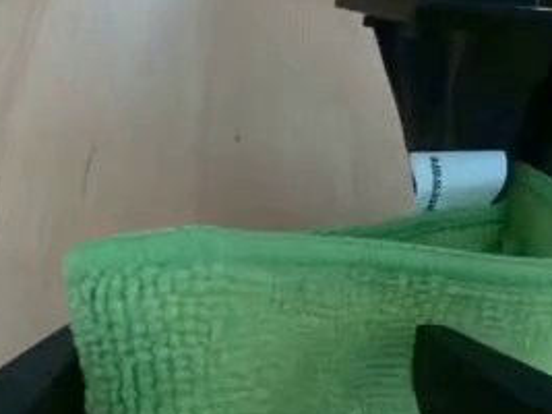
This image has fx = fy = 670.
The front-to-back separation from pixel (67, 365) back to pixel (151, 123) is 9 cm.
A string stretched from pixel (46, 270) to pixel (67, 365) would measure 6 cm.
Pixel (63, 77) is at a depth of 17 cm.
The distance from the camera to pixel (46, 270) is 14 cm.
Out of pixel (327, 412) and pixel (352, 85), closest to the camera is pixel (327, 412).
